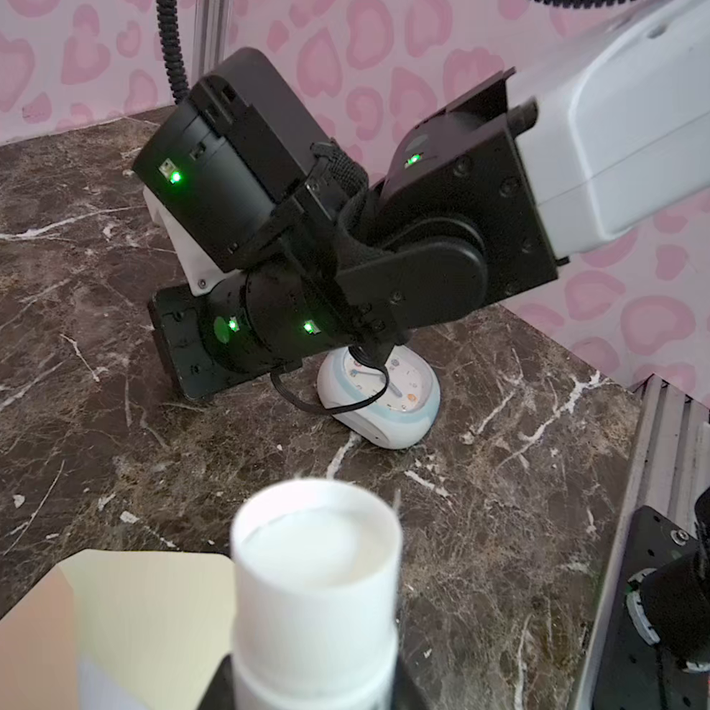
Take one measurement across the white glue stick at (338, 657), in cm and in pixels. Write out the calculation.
True size ~ 2.3 cm
Edges: (232, 657), (396, 657)
Size in pixels = 396 - 232 = 164 px
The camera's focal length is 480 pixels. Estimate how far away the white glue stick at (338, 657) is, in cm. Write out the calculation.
Depth = focal length * true size / size in pixels = 480 * 2.3 / 164 = 6.7 cm
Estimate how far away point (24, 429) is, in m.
0.34
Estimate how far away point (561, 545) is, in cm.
39.8
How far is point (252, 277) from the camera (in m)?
0.25
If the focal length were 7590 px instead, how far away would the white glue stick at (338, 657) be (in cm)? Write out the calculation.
Depth = focal length * true size / size in pixels = 7590 * 2.3 / 164 = 106.4 cm
